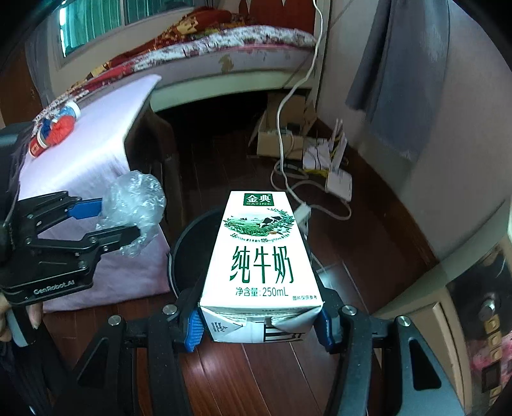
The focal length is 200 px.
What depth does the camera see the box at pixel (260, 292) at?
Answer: about 8.4 centimeters
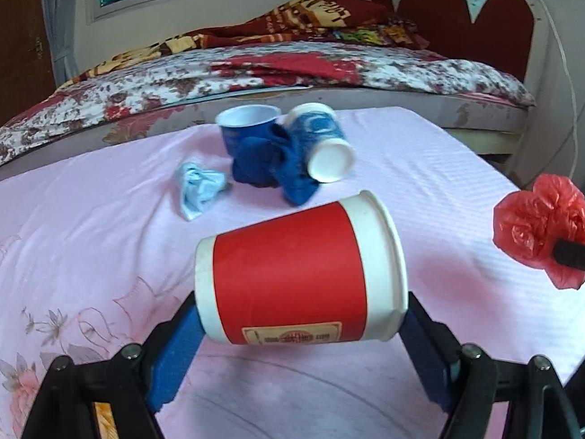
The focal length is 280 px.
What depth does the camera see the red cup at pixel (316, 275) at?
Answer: about 9.9 centimeters
